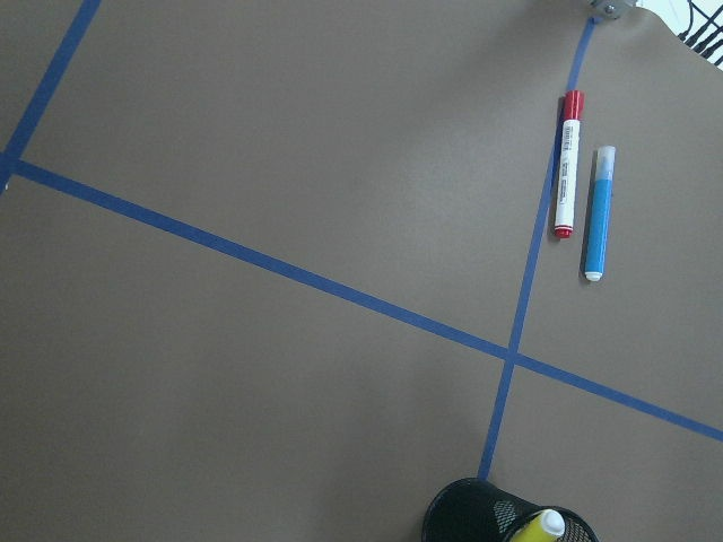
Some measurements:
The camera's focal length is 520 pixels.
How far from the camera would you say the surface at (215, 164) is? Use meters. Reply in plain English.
The camera sees the surface at (215, 164) at a depth of 0.39 m.
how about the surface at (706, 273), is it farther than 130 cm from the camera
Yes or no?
no
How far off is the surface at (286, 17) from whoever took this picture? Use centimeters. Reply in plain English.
The surface at (286, 17) sits 42 cm from the camera.
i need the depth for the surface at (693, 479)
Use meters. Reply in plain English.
The distance from the camera to the surface at (693, 479) is 0.51 m.
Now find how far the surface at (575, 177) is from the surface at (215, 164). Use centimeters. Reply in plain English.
Going straight from the surface at (215, 164) to the surface at (575, 177) covers 32 cm.
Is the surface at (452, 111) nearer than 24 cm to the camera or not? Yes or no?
no
